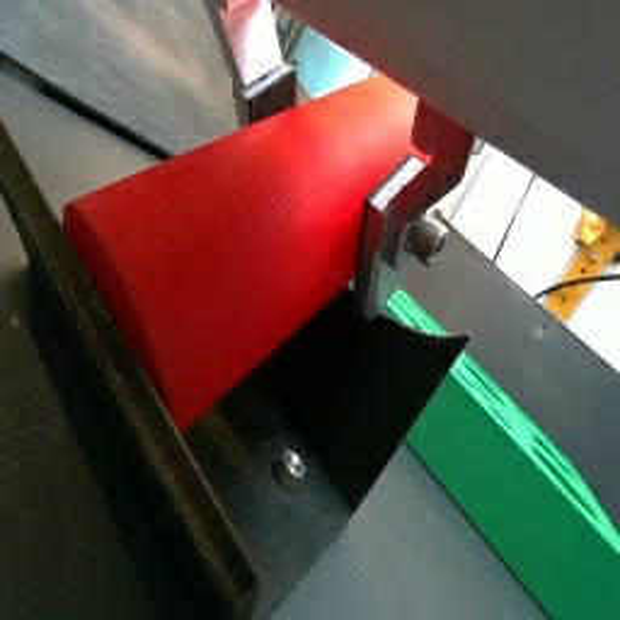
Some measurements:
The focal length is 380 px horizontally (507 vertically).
The camera depth at the point at x=577, y=272 is 536 millimetres.
The point at x=417, y=207 sits 103 millimetres from the camera.
Measured from the camera, the point at x=449, y=425 is 255 millimetres away.
Given the point at x=299, y=180 and the point at x=514, y=417, the farther one from the lens is the point at x=514, y=417.
From the viewpoint of this photo, the point at x=403, y=400 is 142 millimetres away.
The distance separating the point at x=577, y=272 and the point at x=425, y=570 is roughly 514 millimetres.
The camera is separated from the point at x=425, y=570 by 171 millimetres.
